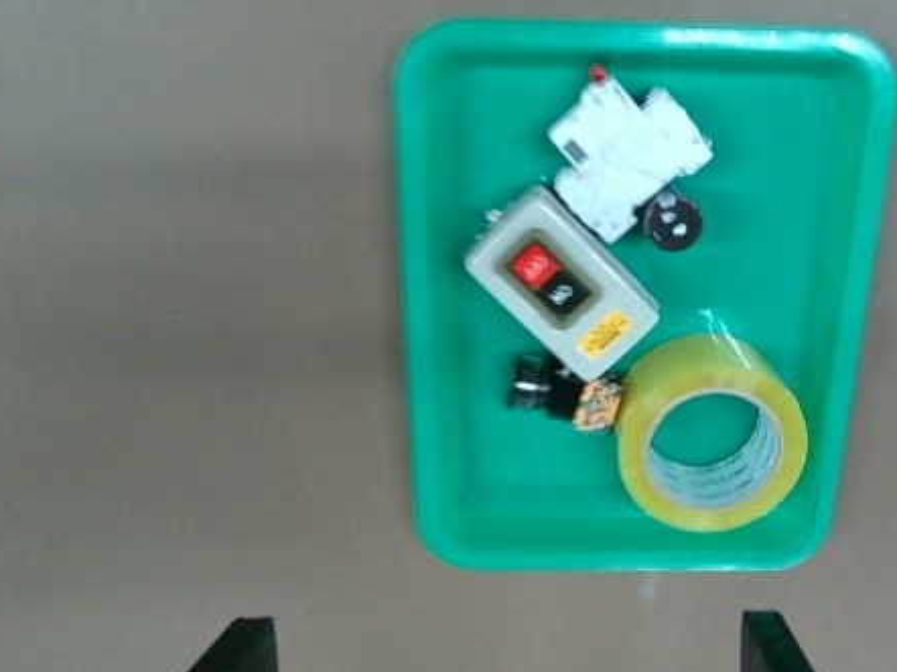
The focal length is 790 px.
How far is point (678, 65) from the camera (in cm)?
42.0
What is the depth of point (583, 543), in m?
0.515
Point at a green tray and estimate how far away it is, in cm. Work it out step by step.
Position in the image: (518, 494)
Edges: (635, 566), (646, 25)
Size in pixels = √((646 − 635)² + (566 − 25)²) = 541 px
Real size ≈ 33.1 cm
Distance from the camera = focal length × real size ÷ size in pixels = 790 × 33.1 ÷ 541 = 48.3 cm
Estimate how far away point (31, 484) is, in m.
0.513
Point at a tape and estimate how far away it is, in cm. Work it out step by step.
Position in the image: (715, 496)
Edges: (712, 336), (712, 530)
Size in pixels = 530 − 336 = 194 px
Real size ≈ 11.8 cm
Distance from the camera = focal length × real size ÷ size in pixels = 790 × 11.8 ÷ 194 = 48.1 cm
